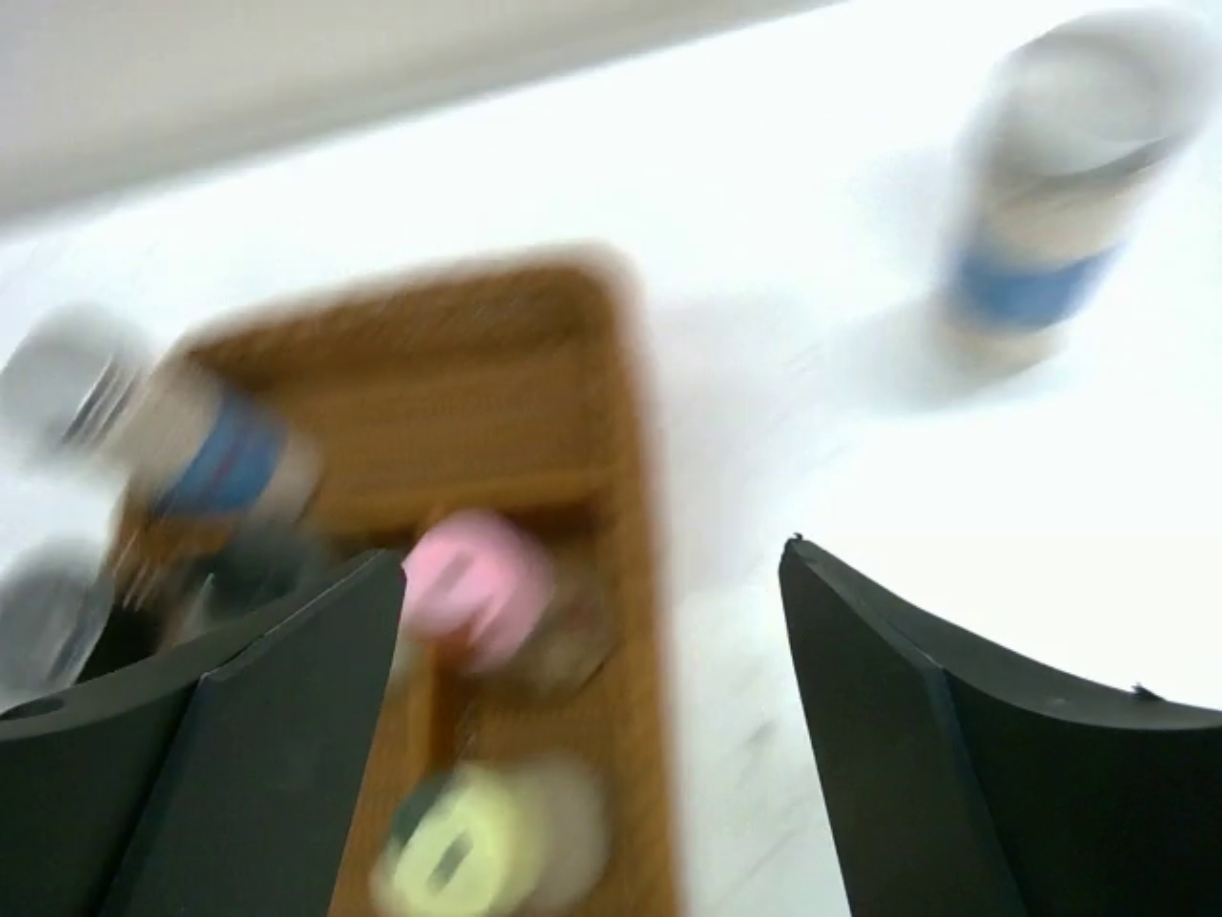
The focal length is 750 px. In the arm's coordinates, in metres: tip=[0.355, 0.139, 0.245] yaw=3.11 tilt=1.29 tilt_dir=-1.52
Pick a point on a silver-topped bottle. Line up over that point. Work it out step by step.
Silver-topped bottle: pixel (1060, 172)
Where the gripper would land: (742, 688)
Error right in the image ≈ 0.134 m
Error up in the image ≈ 0.137 m
Image right, in the arm's axes = (cos(yaw), sin(yaw)) = (cos(3.11), sin(3.11)) = (-1.000, 0.032)
Image up, in the arm's axes = (-sin(yaw), cos(yaw)) = (-0.032, -1.000)
Move = error right * image right + error up * image up = 0.134 * (-1.000, 0.032) + 0.137 * (-0.032, -1.000) = (-0.138, -0.133) m
New position = tip + move = (0.355, 0.139) + (-0.138, -0.133) = (0.217, 0.006) m
Distance to move = sqrt((-0.138)^2 + (-0.133)^2) = 0.192 m
Lined up already (within 0.02 m)? 0.192 >= 0.02, so no
